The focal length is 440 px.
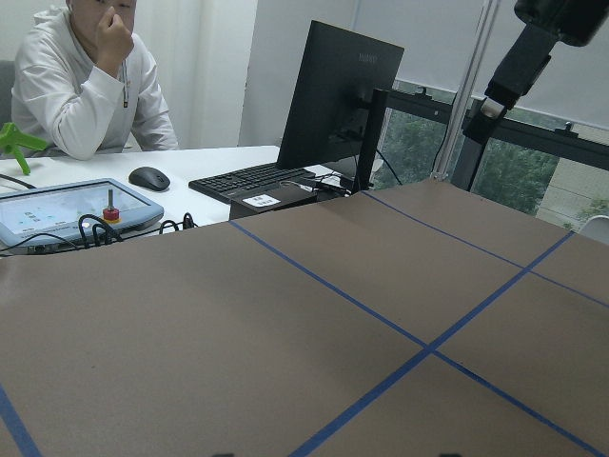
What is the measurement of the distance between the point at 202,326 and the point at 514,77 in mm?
400

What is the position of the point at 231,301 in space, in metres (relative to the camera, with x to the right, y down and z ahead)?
(-0.091, 0.089, 0.552)

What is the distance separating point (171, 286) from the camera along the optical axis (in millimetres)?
556

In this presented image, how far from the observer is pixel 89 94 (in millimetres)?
1104

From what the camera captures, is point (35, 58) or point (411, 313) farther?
point (35, 58)

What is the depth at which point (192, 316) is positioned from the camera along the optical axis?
1.668ft

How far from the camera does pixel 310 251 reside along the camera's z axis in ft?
2.380

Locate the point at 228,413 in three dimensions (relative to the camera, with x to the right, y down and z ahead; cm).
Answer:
(-6.7, 16.3, 39.3)

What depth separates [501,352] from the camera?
56.6cm

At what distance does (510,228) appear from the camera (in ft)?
3.415

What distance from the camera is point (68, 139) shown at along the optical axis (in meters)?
1.131

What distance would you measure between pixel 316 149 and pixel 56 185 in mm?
578

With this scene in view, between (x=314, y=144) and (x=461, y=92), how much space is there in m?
0.500

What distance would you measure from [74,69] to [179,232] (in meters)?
0.757

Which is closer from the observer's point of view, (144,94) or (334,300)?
(334,300)

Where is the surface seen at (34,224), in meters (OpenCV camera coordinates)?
(-0.479, -0.011, 0.782)

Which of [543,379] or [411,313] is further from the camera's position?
[411,313]

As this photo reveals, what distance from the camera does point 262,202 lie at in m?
0.985

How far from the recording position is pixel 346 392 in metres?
0.447

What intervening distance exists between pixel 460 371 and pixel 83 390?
397 millimetres

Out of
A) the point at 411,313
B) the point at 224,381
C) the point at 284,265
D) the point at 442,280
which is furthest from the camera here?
the point at 442,280

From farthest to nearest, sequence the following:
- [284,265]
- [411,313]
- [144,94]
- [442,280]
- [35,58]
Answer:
[144,94] > [35,58] > [442,280] > [284,265] > [411,313]

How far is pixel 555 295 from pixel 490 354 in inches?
11.20
